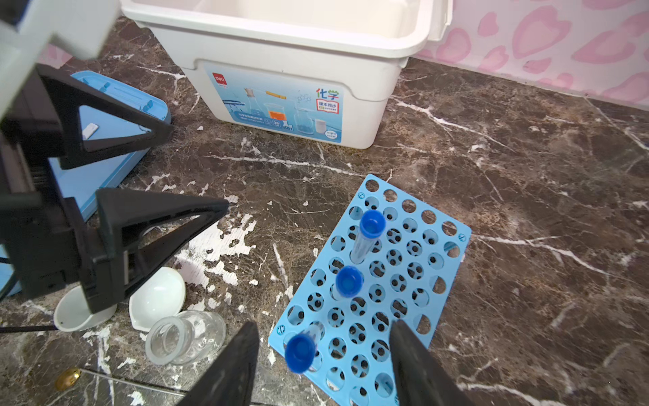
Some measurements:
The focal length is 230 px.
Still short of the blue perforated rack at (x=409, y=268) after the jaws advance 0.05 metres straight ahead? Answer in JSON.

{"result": true}

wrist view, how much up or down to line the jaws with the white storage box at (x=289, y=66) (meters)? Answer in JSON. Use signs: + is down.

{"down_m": -0.101}

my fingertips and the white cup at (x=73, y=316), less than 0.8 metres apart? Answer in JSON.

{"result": true}

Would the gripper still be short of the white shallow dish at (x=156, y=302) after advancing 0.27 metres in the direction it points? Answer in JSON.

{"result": false}

